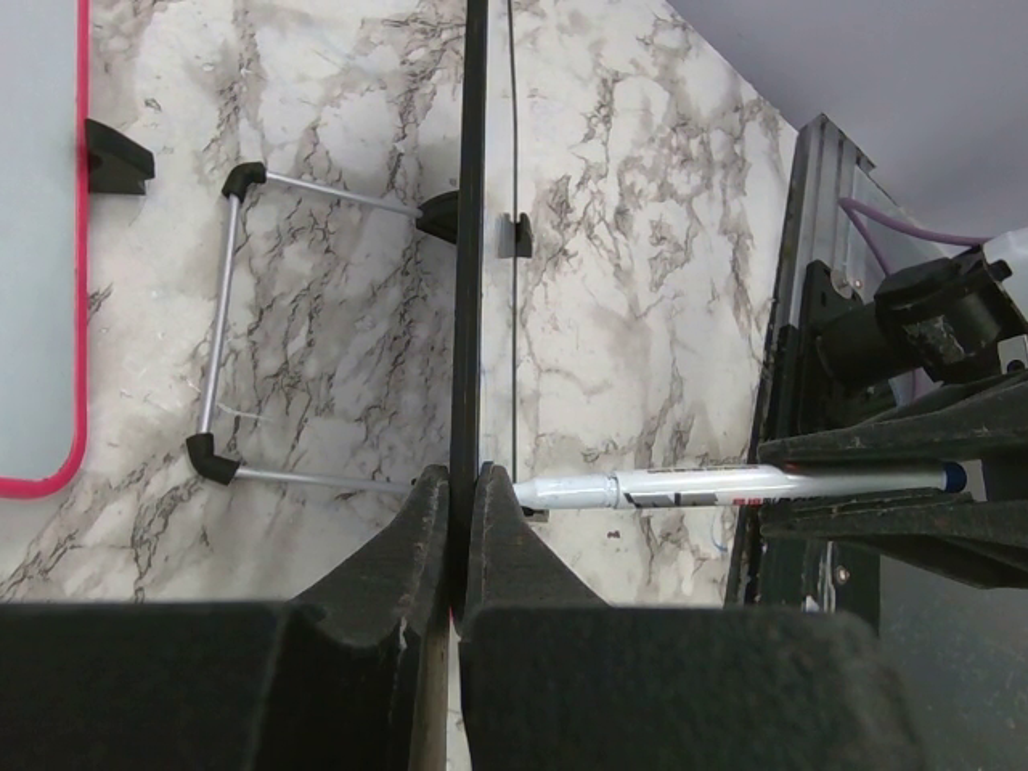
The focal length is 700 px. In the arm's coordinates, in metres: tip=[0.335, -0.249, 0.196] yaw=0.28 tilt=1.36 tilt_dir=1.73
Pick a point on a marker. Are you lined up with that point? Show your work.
Marker: at (738, 485)
Going straight down, the gripper lands at: (266, 603)
Gap right in the picture ≈ 0.073 m
Gap up in the picture ≈ 0.007 m
Picture right, in the arm's axes = (cos(yaw), sin(yaw)) = (cos(0.28), sin(0.28)) = (0.961, 0.276)
Picture up, in the arm's axes = (-sin(yaw), cos(yaw)) = (-0.276, 0.961)
Move = gap right × picture right + gap up × picture up = 0.073 × (0.961, 0.276) + 0.007 × (-0.276, 0.961) = (0.068, 0.027) m
Target = tip + move = (0.335, -0.249) + (0.068, 0.027) = (0.403, -0.222) m
Distance to move = √(0.068² + 0.027²) = 0.073 m
Lined up (within 0.02 m)? 0.073 ≥ 0.02, so no
